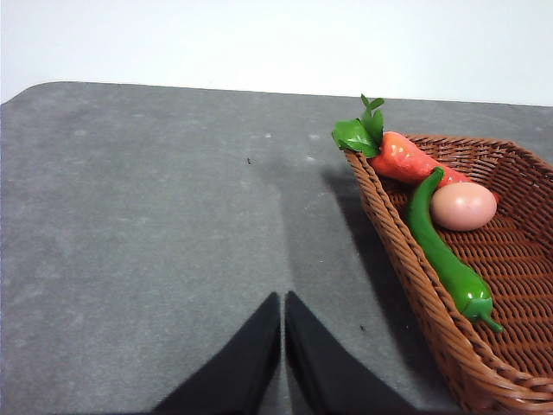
What is the distance between the green pepper at (442,260) and the brown wicker basket at (484,367), measured point to point in centimetres?

~10.2 cm

Check whether the brown wicker basket at (484,367) lies at a greater depth than point (87,337). Write 1 for yes and 0 for no.

0

distance from camera to point (324,319) in centimetres?

~28.5 cm

Please tell me the depth of the green pepper at (442,260) as seen from the camera. (in centimetres)

~27.5 cm

Looking at this photo, what's the depth of point (168,309) in centimetres?

~28.1 cm

